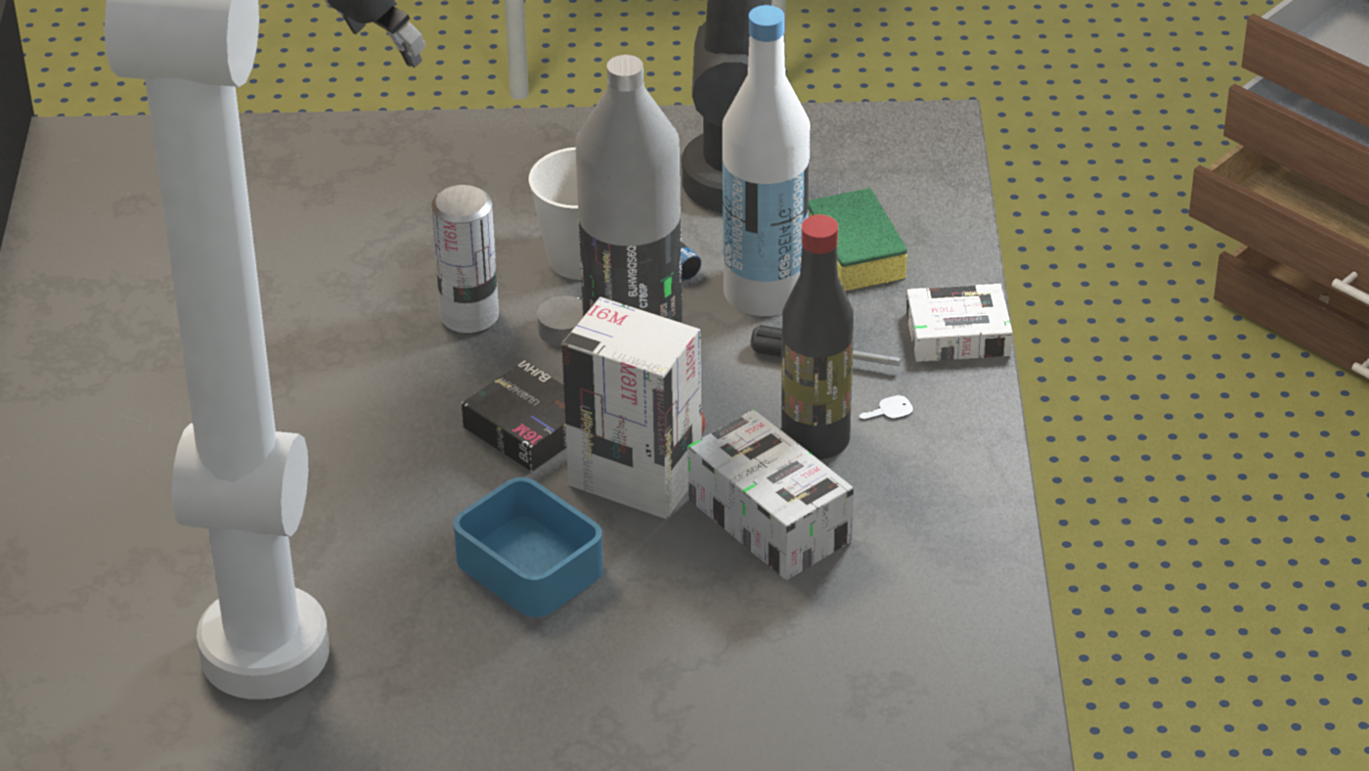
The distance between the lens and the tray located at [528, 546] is 8.8 ft.
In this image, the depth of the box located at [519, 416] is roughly 9.0 ft.
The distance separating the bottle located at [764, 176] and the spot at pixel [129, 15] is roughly 2.6 ft.
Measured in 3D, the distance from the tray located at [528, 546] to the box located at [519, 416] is 0.4 ft.
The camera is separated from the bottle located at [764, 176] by 9.2 ft.
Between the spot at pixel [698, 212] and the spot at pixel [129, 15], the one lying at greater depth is the spot at pixel [698, 212].
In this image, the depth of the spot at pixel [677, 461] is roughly 8.8 ft.
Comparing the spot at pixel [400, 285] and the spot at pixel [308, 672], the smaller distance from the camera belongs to the spot at pixel [308, 672].
